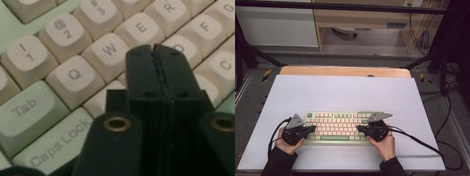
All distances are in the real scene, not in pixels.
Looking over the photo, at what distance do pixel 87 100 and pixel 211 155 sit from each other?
0.251 feet

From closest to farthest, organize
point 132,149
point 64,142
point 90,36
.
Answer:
point 132,149
point 64,142
point 90,36

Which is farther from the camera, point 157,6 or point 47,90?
point 157,6

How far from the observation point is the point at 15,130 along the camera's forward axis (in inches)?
4.67

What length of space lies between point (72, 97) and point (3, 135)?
28 mm

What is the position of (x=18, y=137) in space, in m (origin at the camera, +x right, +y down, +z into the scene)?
(-0.035, 0.018, 0.119)

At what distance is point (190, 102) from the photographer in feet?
0.239

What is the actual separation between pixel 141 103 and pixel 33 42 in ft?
0.246

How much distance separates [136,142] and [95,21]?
8.8cm

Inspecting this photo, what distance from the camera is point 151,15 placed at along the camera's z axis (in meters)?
0.151

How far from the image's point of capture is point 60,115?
0.127 meters

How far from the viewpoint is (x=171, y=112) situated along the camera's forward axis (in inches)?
2.89

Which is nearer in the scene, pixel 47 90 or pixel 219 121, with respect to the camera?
pixel 219 121

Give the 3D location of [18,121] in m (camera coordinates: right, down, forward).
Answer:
(-0.036, 0.012, 0.120)

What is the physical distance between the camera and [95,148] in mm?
62

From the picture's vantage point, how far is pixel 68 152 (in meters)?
0.118

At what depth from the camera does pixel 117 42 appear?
0.462 ft

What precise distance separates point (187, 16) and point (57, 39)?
64 mm

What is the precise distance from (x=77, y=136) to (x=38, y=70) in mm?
32

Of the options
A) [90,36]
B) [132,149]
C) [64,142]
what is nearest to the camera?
[132,149]

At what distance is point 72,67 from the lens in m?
0.133

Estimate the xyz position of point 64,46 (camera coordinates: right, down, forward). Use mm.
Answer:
(-22, -17, 135)

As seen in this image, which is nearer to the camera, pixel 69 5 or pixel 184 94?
pixel 184 94
